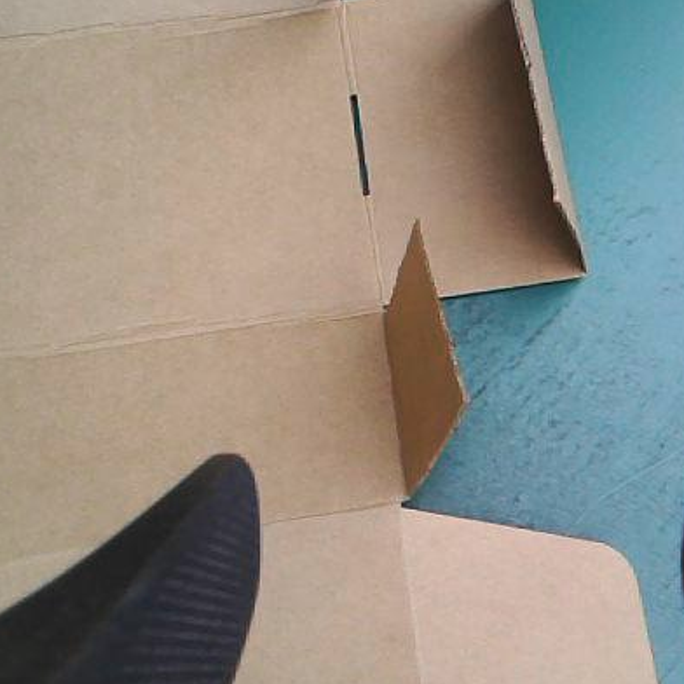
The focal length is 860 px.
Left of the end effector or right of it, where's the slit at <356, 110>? Left
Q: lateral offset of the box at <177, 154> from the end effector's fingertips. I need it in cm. Left 14.9 centimetres
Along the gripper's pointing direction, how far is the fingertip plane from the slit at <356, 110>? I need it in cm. Around 36.8 centimetres
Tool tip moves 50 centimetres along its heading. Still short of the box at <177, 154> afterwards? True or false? False
